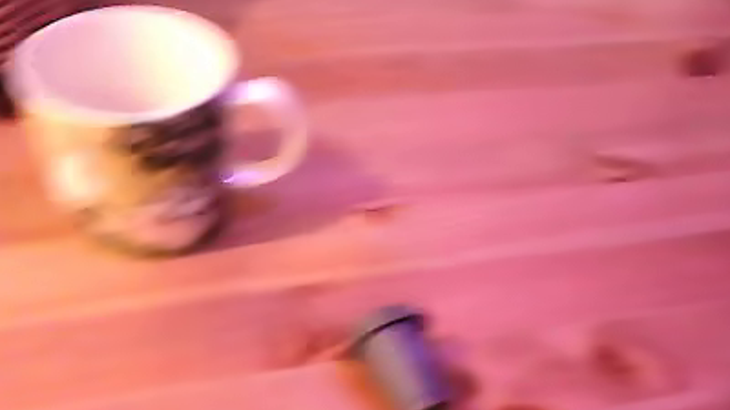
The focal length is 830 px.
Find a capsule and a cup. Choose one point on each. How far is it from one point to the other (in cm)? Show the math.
Capsule: pixel (400, 361), depth ~ 30.8 cm
Cup: pixel (137, 124), depth ~ 30.5 cm
Offset across the image ~ 13.0 cm
Depth offset = 30.8 - 30.5 = 0.3 cm
Total distance = sqrt(offset across the image**2 + depth offset**2) = sqrt(13.0**2 + 0.3**2) = 13.0 cm
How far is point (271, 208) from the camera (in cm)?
39.6
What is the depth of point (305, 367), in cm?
33.4
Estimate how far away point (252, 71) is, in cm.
47.2
